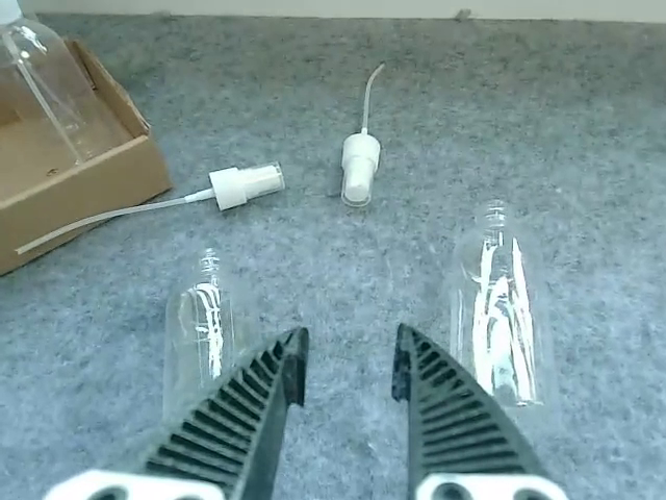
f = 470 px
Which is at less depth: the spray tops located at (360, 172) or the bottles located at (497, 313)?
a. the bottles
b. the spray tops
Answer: a.
